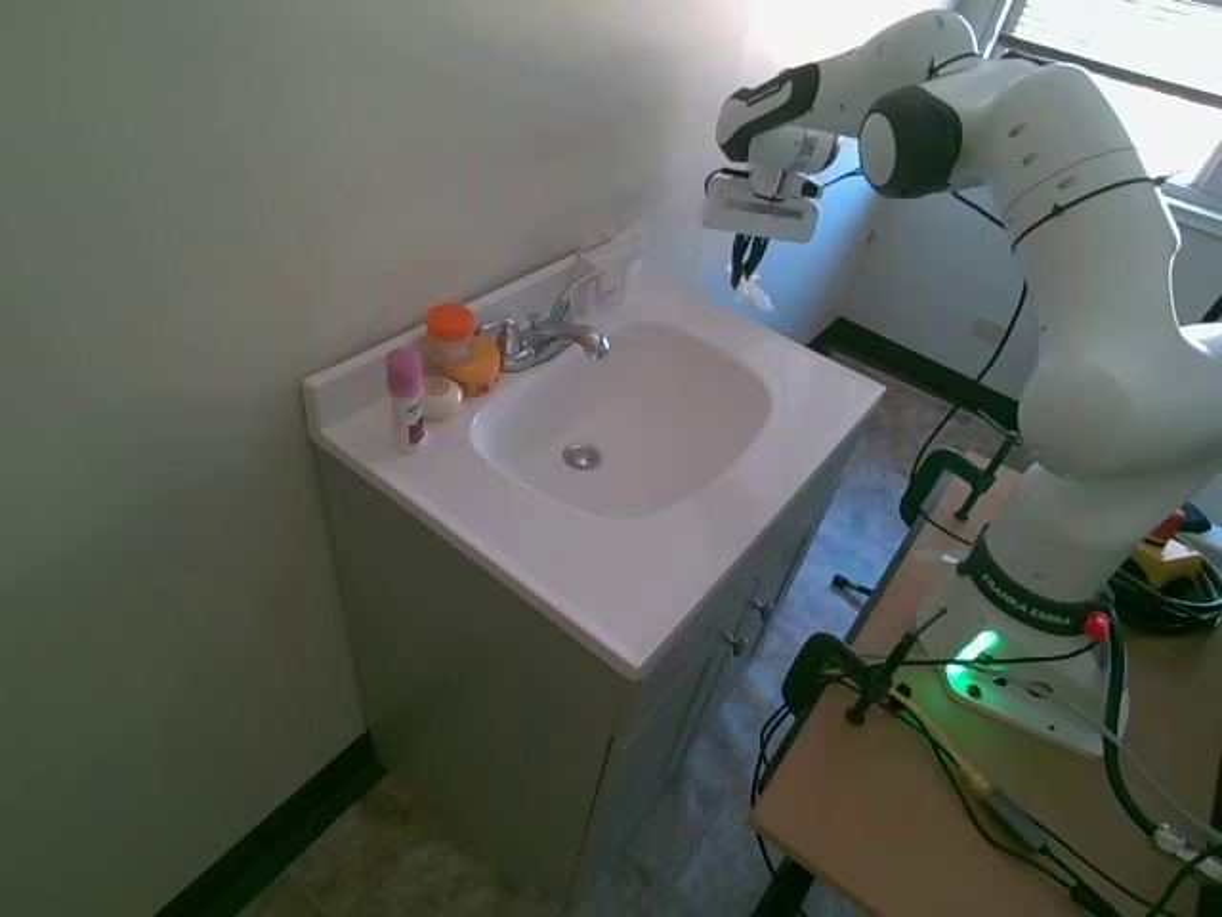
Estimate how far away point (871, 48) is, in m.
0.839
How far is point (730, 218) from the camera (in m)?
1.232
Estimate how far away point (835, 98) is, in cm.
88.4
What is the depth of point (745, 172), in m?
1.201
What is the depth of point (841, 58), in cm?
87.9
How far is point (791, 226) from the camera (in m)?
1.252
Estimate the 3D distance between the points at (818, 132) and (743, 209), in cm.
19.4
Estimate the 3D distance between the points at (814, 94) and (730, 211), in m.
0.336
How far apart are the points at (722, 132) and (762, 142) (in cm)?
6.3
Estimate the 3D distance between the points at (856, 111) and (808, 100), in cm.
6.2
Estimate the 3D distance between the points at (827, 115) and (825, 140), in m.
0.169
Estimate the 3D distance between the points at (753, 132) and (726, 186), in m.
0.188
